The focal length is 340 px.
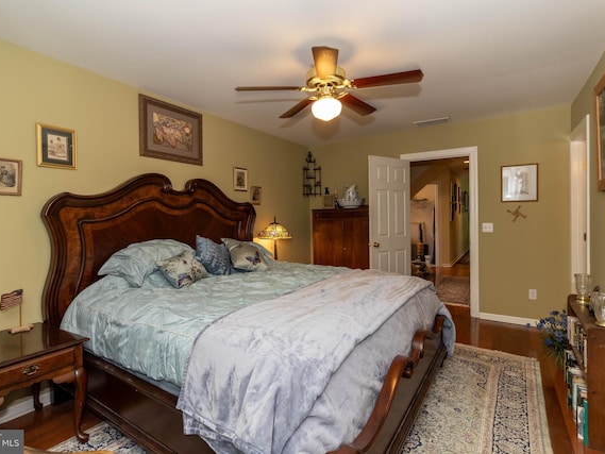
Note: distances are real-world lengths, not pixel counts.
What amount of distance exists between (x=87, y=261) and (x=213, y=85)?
5.88ft

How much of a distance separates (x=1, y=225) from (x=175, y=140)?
65.1 inches

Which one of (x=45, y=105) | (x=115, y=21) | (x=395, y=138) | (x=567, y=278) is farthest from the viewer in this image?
(x=395, y=138)

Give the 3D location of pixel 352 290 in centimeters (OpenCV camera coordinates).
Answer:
(32, 41, 220)

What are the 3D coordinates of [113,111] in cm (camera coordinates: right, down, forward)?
(-162, -99, 282)

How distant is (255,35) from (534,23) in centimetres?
174

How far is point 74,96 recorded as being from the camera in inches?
100

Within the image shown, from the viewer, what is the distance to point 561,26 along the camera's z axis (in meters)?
2.18

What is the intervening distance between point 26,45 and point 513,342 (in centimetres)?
481

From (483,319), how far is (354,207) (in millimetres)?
2134

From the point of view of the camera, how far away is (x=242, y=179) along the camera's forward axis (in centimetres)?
421

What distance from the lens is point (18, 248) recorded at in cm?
223

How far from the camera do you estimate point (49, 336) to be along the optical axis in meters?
1.99

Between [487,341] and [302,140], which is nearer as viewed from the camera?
[487,341]

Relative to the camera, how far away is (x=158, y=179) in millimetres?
3091

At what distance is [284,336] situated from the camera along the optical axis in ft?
4.64

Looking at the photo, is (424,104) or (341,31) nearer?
(341,31)

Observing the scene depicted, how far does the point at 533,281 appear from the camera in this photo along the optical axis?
405 centimetres

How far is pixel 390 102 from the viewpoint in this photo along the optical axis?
11.6 ft

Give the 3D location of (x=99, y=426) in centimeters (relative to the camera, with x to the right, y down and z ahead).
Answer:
(-128, 125, 207)

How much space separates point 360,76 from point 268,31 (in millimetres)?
1021

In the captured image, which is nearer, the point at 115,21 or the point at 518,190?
the point at 115,21

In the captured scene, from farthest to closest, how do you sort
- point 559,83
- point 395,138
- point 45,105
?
point 395,138 > point 559,83 > point 45,105
